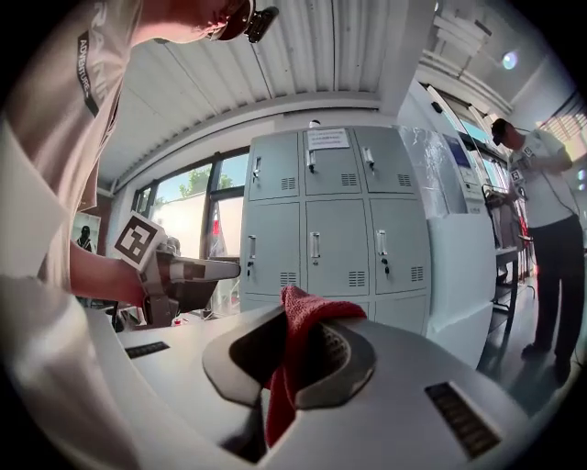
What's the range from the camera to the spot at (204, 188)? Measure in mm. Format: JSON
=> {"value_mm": 1693}
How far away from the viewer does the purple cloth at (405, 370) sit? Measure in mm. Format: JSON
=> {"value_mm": null}
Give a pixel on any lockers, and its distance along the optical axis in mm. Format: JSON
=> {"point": [326, 220], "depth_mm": 600}
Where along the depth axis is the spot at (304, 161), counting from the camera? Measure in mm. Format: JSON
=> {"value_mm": 662}
